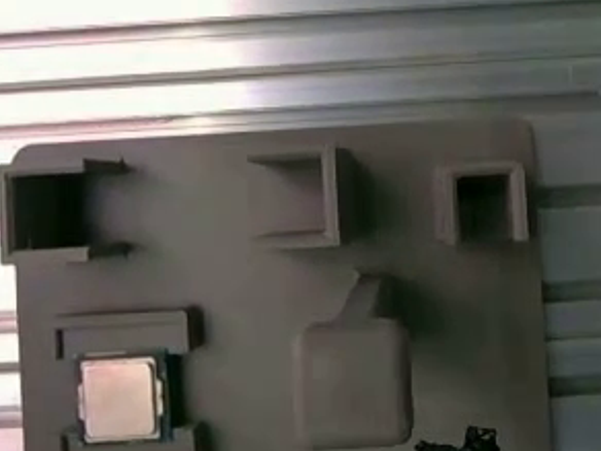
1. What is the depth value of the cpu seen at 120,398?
approximately 345 millimeters
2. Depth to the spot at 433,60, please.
approximately 341 millimeters
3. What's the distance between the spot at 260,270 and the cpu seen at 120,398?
approximately 75 millimeters
